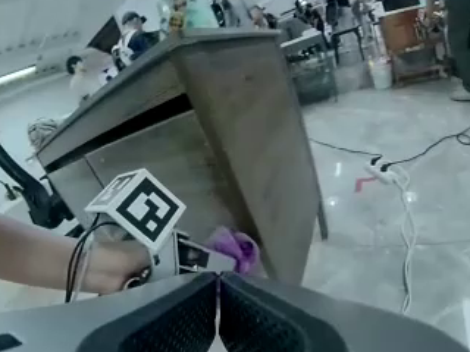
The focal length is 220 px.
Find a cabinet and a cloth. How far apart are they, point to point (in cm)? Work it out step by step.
Cabinet: pixel (231, 144), depth: about 28.9 cm
Cloth: pixel (238, 250), depth: about 29.8 cm
Offset across the image: about 14.6 cm
Depth offset = 29.8 - 28.9 = 0.9 cm
Straight-line distance = sqrt(offset across the image^2 + depth offset^2) = sqrt(14.6^2 + 0.9^2) = 14.6 cm
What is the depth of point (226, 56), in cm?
31.3
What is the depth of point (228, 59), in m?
0.316
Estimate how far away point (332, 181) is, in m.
1.088
